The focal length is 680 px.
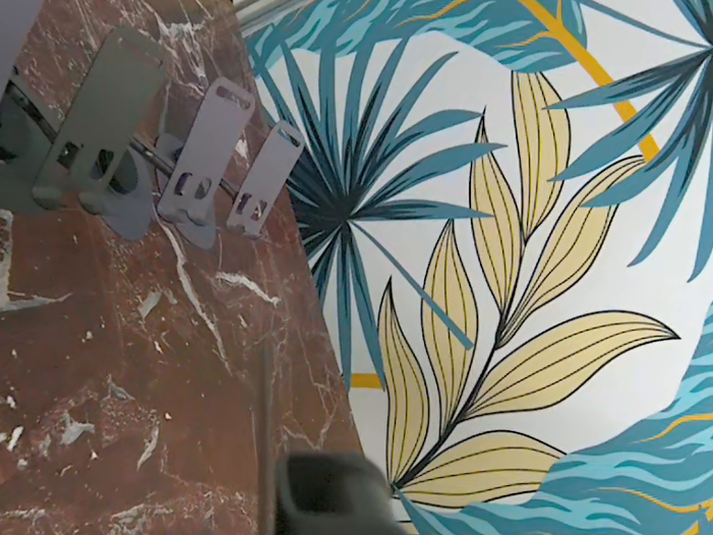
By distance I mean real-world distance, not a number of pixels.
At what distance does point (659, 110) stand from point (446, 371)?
33.3 centimetres

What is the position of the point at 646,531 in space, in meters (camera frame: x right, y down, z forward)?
(0.286, 0.249, 0.720)

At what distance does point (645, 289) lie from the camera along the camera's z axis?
72.8 cm

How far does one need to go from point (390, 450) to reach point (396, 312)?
14.7 cm

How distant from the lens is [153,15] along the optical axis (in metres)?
0.553

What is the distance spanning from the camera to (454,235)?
0.780 metres

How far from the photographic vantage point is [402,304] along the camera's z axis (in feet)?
2.594

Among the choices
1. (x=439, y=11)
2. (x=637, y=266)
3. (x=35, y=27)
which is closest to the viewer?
(x=35, y=27)

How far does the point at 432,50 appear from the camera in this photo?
2.614 feet

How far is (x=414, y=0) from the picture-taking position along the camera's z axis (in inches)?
31.69

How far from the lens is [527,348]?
2.476 feet

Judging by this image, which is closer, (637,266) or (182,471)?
(182,471)

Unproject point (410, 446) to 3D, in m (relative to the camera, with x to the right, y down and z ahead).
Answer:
(0.056, 0.190, 0.784)

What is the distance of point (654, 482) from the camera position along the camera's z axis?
0.720 m

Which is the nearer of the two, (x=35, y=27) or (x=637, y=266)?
(x=35, y=27)

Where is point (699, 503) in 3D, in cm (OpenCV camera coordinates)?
(33.1, 21.8, 70.9)

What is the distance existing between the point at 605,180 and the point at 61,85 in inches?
21.82

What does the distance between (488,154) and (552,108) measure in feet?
0.256

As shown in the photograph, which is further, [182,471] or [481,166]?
[481,166]

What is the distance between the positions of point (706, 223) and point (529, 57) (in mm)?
239

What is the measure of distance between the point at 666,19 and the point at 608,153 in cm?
13.6

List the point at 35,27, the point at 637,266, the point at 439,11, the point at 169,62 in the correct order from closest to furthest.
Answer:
the point at 35,27 < the point at 169,62 < the point at 637,266 < the point at 439,11

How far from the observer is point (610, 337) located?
2.409 ft
